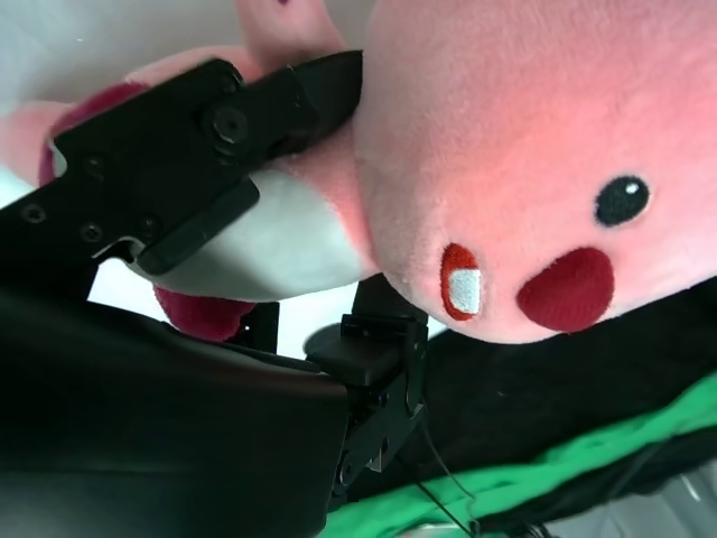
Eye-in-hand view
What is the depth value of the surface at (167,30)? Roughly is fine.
approx. 7 inches
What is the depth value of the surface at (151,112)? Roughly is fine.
approx. 3 inches
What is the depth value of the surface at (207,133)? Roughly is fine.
approx. 3 inches
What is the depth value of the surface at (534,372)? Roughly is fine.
approx. 25 inches
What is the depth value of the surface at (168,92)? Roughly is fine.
approx. 3 inches
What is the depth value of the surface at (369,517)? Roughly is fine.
approx. 26 inches
